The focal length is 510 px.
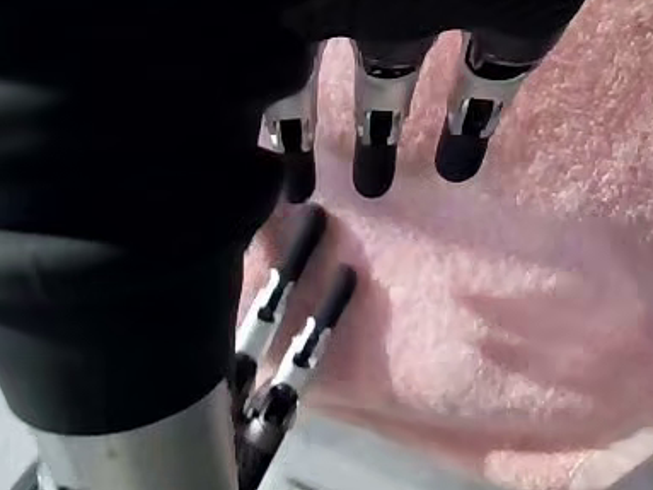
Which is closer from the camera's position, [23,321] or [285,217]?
[23,321]

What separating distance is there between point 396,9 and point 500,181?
5.45 inches

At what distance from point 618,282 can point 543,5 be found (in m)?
0.15

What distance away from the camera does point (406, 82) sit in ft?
0.40

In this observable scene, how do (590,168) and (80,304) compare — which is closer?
(80,304)

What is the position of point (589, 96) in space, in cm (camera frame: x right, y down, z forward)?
(8.4, -4.7, 17.5)

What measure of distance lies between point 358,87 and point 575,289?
121mm

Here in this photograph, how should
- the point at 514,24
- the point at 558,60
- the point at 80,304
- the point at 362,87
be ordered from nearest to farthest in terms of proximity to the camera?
the point at 80,304, the point at 514,24, the point at 362,87, the point at 558,60

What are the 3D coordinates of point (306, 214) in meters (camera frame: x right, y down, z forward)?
(-0.008, -0.012, 0.208)

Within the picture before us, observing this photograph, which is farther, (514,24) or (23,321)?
(514,24)

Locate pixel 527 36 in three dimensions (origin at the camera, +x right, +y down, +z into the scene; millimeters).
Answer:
(28, -29, 78)

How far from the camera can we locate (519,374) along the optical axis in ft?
0.69

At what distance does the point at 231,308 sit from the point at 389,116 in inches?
3.33

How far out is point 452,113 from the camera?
0.432 feet

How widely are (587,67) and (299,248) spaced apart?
117 millimetres

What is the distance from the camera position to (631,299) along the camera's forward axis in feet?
0.64

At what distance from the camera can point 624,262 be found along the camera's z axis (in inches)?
7.55

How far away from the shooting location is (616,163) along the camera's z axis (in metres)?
0.18

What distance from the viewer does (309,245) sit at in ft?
0.71

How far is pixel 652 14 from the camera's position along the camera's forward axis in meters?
0.16

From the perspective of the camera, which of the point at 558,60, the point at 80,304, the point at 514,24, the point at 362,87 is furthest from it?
the point at 558,60

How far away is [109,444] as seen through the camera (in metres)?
0.06

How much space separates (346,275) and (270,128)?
102 mm
